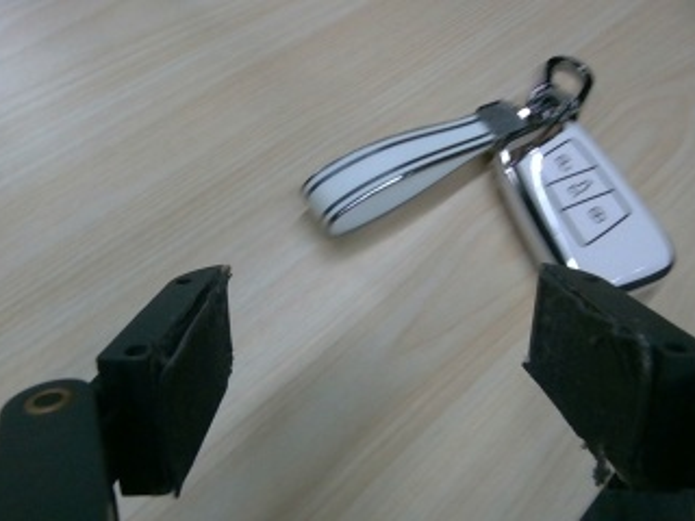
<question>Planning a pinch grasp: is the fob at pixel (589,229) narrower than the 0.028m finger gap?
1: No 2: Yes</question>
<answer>1: No</answer>
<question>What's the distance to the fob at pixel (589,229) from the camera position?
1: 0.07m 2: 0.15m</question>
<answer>2: 0.15m</answer>
